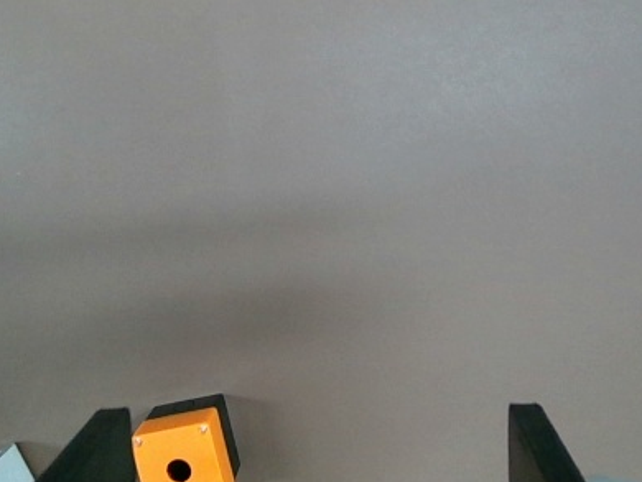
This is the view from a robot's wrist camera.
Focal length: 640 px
The surface at (63,163) is less than 50 cm from camera, true? Write 1 for yes and 0 for no.
0

The surface at (20,171) is less than 100 cm from camera, true? Write 1 for yes and 0 for no.
1

The surface at (283,66) is less than 81 cm from camera, true? Write 1 for yes and 0 for no.
1

